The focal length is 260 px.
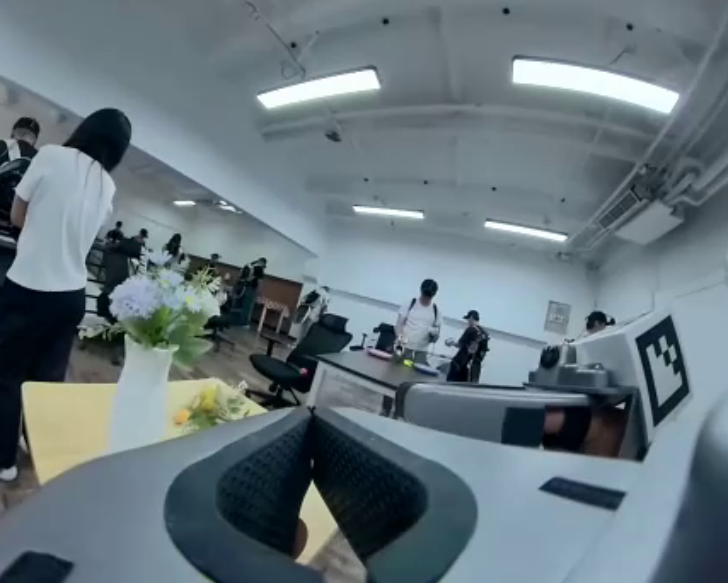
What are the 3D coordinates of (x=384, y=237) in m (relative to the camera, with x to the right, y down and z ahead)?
(0.528, -1.338, 6.434)

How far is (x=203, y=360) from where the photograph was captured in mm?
2845

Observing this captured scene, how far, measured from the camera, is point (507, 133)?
324.2 centimetres

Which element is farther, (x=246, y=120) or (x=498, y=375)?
(x=498, y=375)

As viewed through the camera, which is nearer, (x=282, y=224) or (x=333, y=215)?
(x=282, y=224)

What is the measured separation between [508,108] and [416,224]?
355.1 cm

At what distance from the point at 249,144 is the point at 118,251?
292.7 centimetres

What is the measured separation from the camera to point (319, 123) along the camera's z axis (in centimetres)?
360.3

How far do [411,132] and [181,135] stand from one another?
331.3 centimetres

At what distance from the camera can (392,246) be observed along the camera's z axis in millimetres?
6361

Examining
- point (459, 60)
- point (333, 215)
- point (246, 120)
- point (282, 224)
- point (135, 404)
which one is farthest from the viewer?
point (333, 215)

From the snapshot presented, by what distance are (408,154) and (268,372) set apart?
157.91 inches

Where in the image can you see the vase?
[142,392]

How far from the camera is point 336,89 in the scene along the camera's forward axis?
6.672ft

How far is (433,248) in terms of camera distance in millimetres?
6211

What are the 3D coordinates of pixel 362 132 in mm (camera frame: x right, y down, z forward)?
(48, -2428, 3581)

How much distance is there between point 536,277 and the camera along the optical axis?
5.776 meters

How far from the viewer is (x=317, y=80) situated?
1942 millimetres
